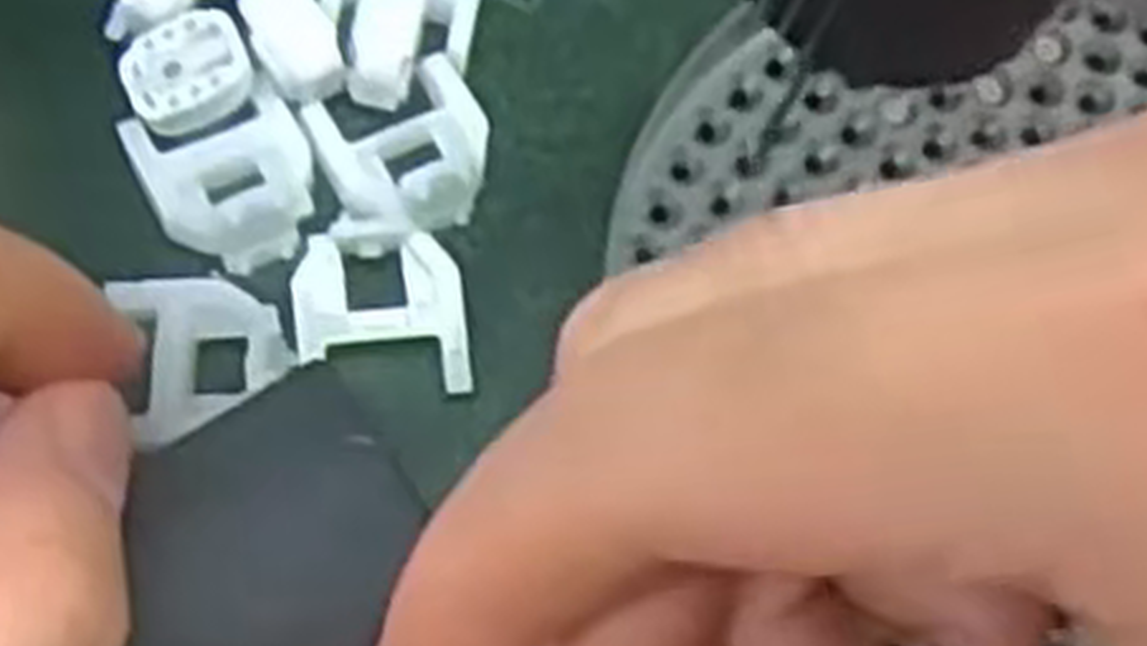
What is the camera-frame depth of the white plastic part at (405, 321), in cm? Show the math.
Edge pixels: (292, 314), (467, 314)
Real size parallel to the image plane ≈ 2.2 cm
Size in the image = 467 − 292 = 175 px
Focal length ≈ 1830 px
Depth = focal length × real size ÷ size in the image = 1830 × 2.2 ÷ 175 = 23.0 cm
